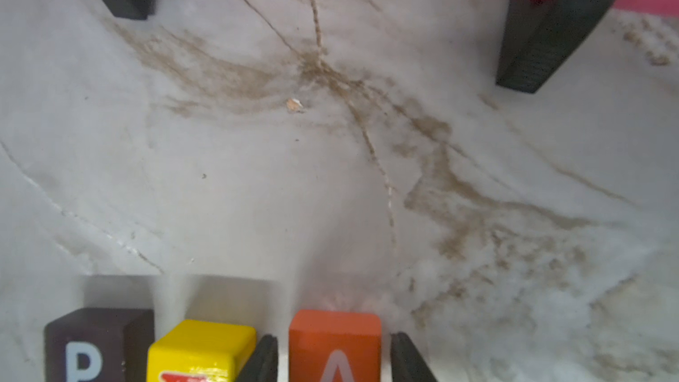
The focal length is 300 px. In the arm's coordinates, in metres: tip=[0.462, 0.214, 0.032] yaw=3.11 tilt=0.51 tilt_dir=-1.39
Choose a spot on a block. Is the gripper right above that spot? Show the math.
Block: at (335, 371)
Going straight down, the gripper lands at: (337, 351)
Error right in the image ≈ 0.001 m
Error up in the image ≈ -0.002 m
Image right, in the arm's axes = (cos(yaw), sin(yaw)) = (cos(3.11), sin(3.11)) = (-1.000, 0.032)
Image up, in the arm's axes = (-sin(yaw), cos(yaw)) = (-0.032, -1.000)
Move = error right × image right + error up × image up = 0.001 × (-1.000, 0.032) + (-0.002) × (-0.032, -1.000) = (-0.001, 0.002) m
New position = tip + move = (0.462, 0.214) + (-0.001, 0.002) = (0.461, 0.216) m
Length of the move = √((-0.001)² + 0.002²) = 0.002 m
Lined up (within 0.02 m)? 0.002 < 0.02, so yes
